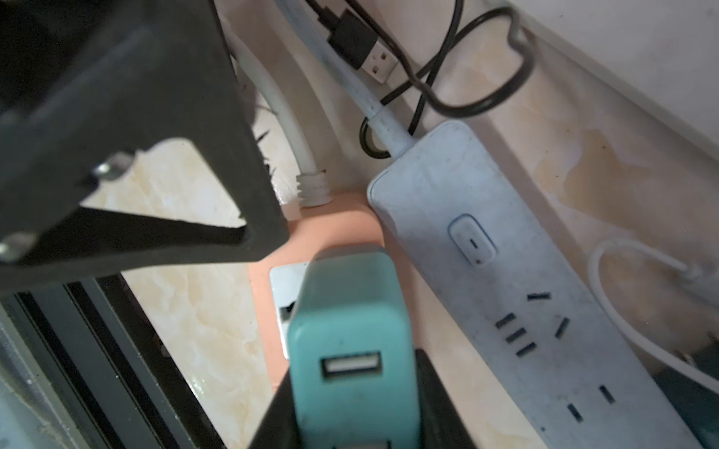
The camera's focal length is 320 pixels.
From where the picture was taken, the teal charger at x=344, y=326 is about 7.0 cm away.
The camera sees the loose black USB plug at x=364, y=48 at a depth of 12.6 cm.
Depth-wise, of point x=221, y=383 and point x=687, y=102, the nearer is point x=687, y=102.
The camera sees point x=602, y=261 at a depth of 14.0 cm.
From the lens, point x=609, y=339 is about 12.0 cm away.
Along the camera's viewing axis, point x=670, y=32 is 10.8 cm out.
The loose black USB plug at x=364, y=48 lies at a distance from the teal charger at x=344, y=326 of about 10.4 cm.
